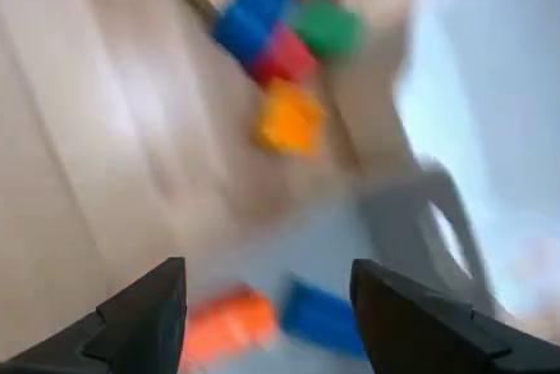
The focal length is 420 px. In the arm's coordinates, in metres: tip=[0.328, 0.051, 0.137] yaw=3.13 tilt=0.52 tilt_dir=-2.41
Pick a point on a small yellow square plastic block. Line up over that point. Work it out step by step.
Small yellow square plastic block: at (293, 118)
Spot straight below the gripper: (157, 232)
Offset right in the picture ≈ 0.078 m
Offset up in the picture ≈ 0.068 m
Picture right, in the arm's axes = (cos(yaw), sin(yaw)) = (cos(3.13), sin(3.13)) = (-1.000, 0.012)
Picture up, in the arm's axes = (-sin(yaw), cos(yaw)) = (-0.012, -1.000)
Move = offset right × picture right + offset up × picture up = 0.078 × (-1.000, 0.012) + 0.068 × (-0.012, -1.000) = (-0.079, -0.067) m
Target = tip + move = (0.328, 0.051) + (-0.079, -0.067) = (0.249, -0.016) m
Distance to move = √((-0.079)² + (-0.067)²) = 0.104 m
Already lined up (within 0.02 m)? 0.104 ≥ 0.02, so no
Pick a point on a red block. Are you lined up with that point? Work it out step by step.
Red block: at (287, 62)
Spot straight below the gripper: (157, 232)
Offset right in the picture ≈ 0.074 m
Offset up in the picture ≈ 0.102 m
Picture right, in the arm's axes = (cos(yaw), sin(yaw)) = (cos(3.13), sin(3.13)) = (-1.000, 0.012)
Picture up, in the arm's axes = (-sin(yaw), cos(yaw)) = (-0.012, -1.000)
Move = offset right × picture right + offset up × picture up = 0.074 × (-1.000, 0.012) + 0.102 × (-0.012, -1.000) = (-0.075, -0.101) m
Target = tip + move = (0.328, 0.051) + (-0.075, -0.101) = (0.253, -0.050) m
Distance to move = √((-0.075)² + (-0.101)²) = 0.126 m
Lined up (within 0.02 m)? 0.126 ≥ 0.02, so no
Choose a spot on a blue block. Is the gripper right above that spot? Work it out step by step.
Blue block: at (318, 319)
Spot straight below the gripper: (157, 232)
Offset right in the picture ≈ 0.098 m
Offset up in the picture ≈ -0.056 m
Picture right, in the arm's axes = (cos(yaw), sin(yaw)) = (cos(3.13), sin(3.13)) = (-1.000, 0.012)
Picture up, in the arm's axes = (-sin(yaw), cos(yaw)) = (-0.012, -1.000)
Move = offset right × picture right + offset up × picture up = 0.098 × (-1.000, 0.012) + (-0.056) × (-0.012, -1.000) = (-0.097, 0.057) m
Target = tip + move = (0.328, 0.051) + (-0.097, 0.057) = (0.231, 0.108) m
Distance to move = √((-0.097)² + 0.057²) = 0.113 m
Lined up (within 0.02 m)? 0.113 ≥ 0.02, so no
